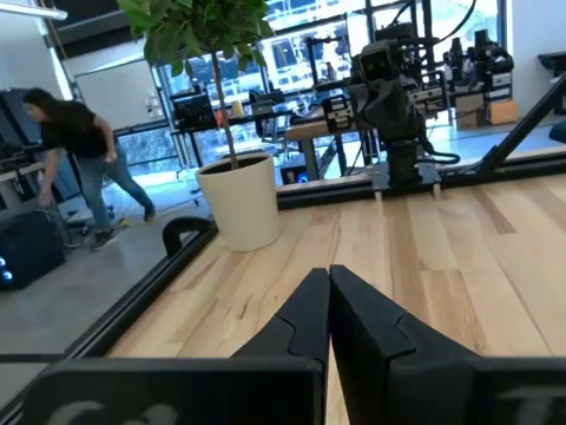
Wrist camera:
Depth ordering question: the point at column 93, row 311 in front of the point at column 111, row 111 relative to the camera?
A) No
B) Yes
B)
Straight-line distance, the point at column 514, row 113 to the point at column 458, row 213?
A) 875.7 cm
B) 506.0 cm
B)
In this picture, how far from the camera is the point at column 346, row 335?
A) 25.3 cm
B) 44.0 cm
C) 8.3 cm
D) 14.5 cm
C)
Say which is more distant from the camera: the point at column 458, row 213 or the point at column 481, row 249.
A) the point at column 481, row 249
B) the point at column 458, row 213
B)
What's the as-the-crow-flies distance from the point at column 93, row 311 to the point at column 346, row 335?
A) 273.2 cm
B) 410.0 cm
A)
